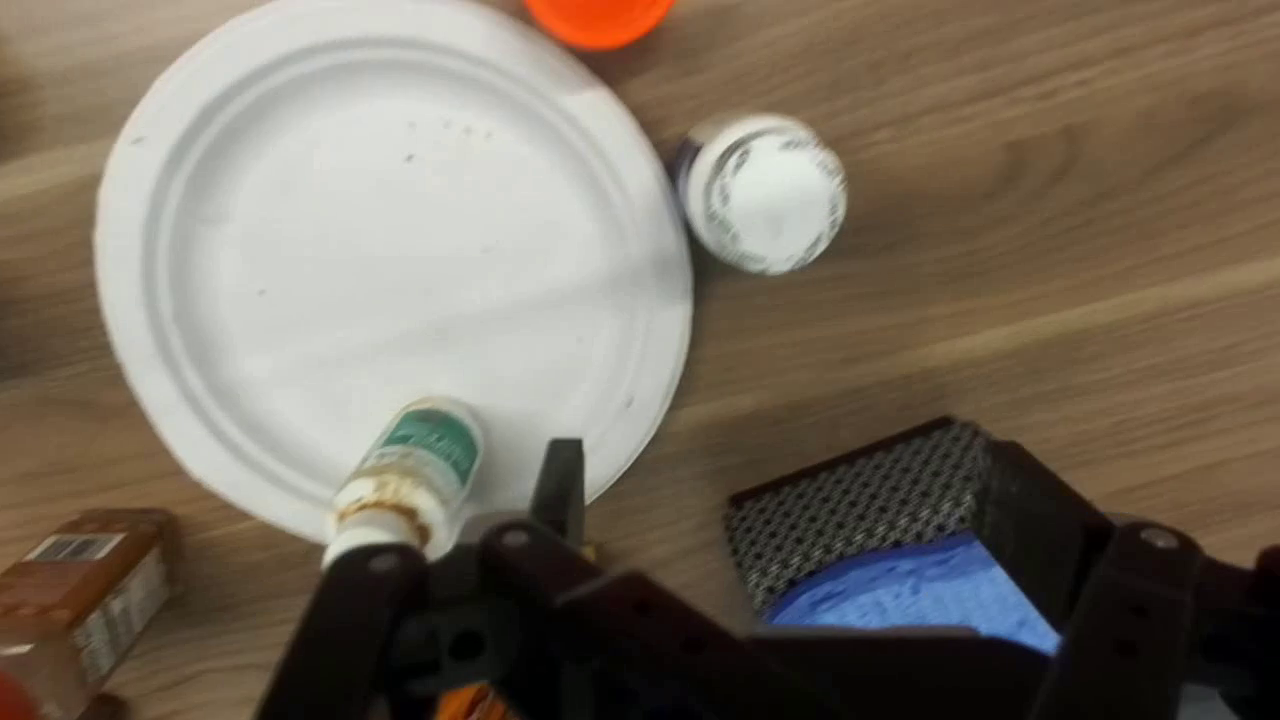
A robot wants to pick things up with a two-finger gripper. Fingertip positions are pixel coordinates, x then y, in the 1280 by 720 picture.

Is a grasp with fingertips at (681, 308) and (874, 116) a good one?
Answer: Yes

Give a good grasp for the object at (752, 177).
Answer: [[696, 274], [810, 98]]

